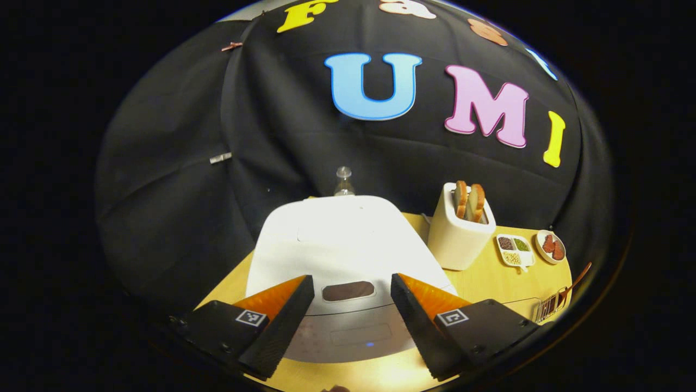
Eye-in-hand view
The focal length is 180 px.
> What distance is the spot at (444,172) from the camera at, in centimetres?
51.5 cm
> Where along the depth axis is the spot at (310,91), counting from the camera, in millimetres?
489 mm
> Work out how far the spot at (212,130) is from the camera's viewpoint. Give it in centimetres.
51.9 cm
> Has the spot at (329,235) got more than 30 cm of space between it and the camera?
no
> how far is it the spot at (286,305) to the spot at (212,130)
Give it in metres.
0.815 m
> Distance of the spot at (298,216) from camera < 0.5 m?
yes
